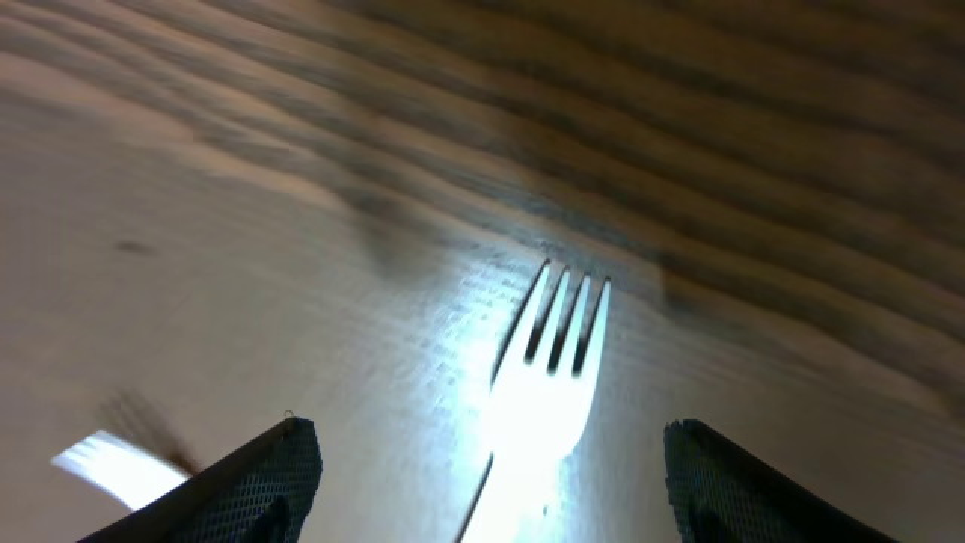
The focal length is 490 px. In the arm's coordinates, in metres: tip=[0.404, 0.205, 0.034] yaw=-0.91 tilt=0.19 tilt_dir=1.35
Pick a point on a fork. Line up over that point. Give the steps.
Fork: at (540, 394)
Where the gripper would land: (499, 353)
Error right in the picture ≈ 0.011 m
Error up in the picture ≈ -0.011 m
Picture right, in the arm's axes = (cos(yaw), sin(yaw)) = (cos(-0.91), sin(-0.91)) = (0.614, -0.790)
Picture up, in the arm's axes = (-sin(yaw), cos(yaw)) = (0.790, 0.614)
Move = error right × picture right + error up × picture up = 0.011 × (0.614, -0.790) + (-0.011) × (0.790, 0.614) = (-0.002, -0.015) m
Target = tip + move = (0.404, 0.205) + (-0.002, -0.015) = (0.402, 0.190) m
Distance to move = √((-0.002)² + (-0.015)²) = 0.015 m
Lined up before moving (within 0.02 m)? 0.015 < 0.02, so yes
